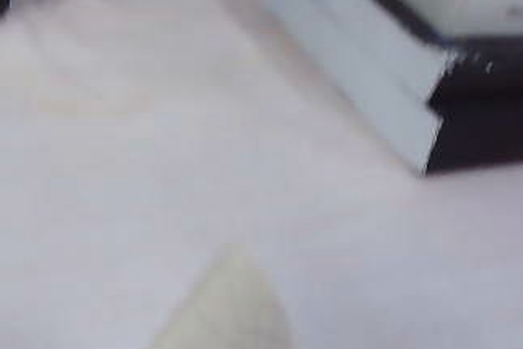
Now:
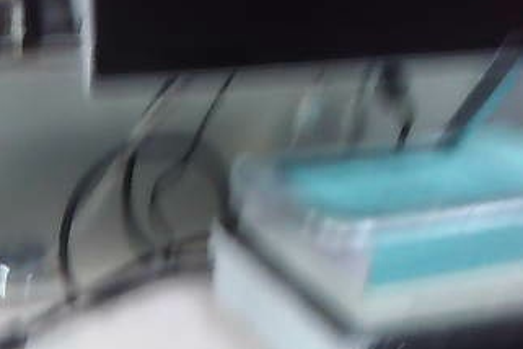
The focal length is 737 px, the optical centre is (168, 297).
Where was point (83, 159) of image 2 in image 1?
out of view
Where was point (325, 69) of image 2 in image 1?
out of view
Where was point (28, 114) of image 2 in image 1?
out of view
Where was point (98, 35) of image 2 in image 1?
out of view
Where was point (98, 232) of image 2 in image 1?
out of view
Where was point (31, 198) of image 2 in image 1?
out of view
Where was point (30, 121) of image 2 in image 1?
out of view
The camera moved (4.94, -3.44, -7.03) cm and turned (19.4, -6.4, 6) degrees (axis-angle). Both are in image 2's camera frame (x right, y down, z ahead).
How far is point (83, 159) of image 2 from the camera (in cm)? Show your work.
Match in image 1: out of view, so can't triangulate
Depth by eye ≈ 56.1 cm
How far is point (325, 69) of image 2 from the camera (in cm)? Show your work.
Match in image 1: out of view, so can't triangulate
Depth by eye ≈ 41.4 cm
